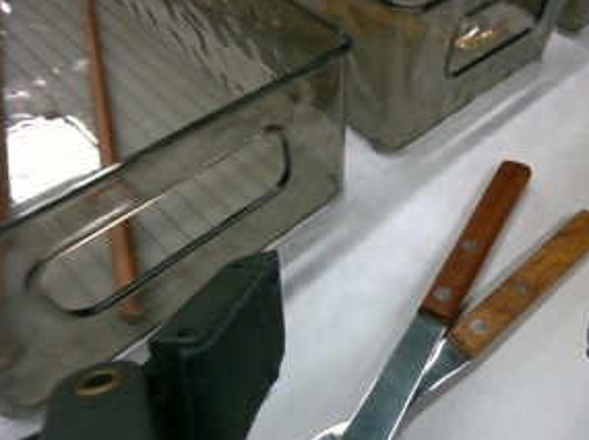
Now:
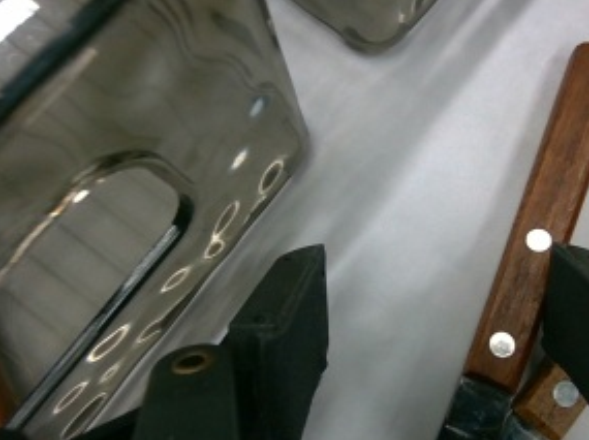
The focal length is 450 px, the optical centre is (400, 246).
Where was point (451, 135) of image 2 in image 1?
[426, 198]
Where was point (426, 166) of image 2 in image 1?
[409, 211]
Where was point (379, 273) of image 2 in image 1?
[373, 260]
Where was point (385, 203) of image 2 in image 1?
[382, 225]
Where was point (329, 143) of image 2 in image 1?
[354, 192]
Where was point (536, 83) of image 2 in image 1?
[479, 180]
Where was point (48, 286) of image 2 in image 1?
[175, 235]
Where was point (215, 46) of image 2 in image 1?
[326, 102]
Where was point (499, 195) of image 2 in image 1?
[451, 231]
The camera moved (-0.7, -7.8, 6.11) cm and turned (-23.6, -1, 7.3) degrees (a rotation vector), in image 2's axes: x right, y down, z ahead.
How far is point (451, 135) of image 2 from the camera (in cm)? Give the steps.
Same point in image 1: (426, 198)
Lens distortion: small
With the camera's turn undone = (426, 198) rotated by (23.6, 1, -7.3) degrees = (418, -14)
Disparity in y = -14 - 135 = -149 px
Pixels from centre = -14 - 246 = -260 px
Depth = (focal length × move down - pixels from centre × move ahead) / disparity = (450 × (-7.8) - (-260) × 6.11) / (-149) = (-3510 - (-1588.6)) / (-149) = -1921.4 / (-149) = 12.9 cm
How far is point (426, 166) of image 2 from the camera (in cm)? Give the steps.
Same point in image 1: (409, 211)
Lens distortion: small
With the camera's turn undone = (409, 211) rotated by (23.6, 1, -7.3) degrees = (401, 5)
Disparity in y = 5 - 166 = -161 px
Pixels from centre = 5 - 246 = -241 px
Depth = (focal length × move down - pixels from centre × move ahead) / disparity = (450 × (-7.8) - (-241) × 6.11) / (-161) = (-3510 - (-1472.51)) / (-161) = -2037.49 / (-161) = 12.7 cm
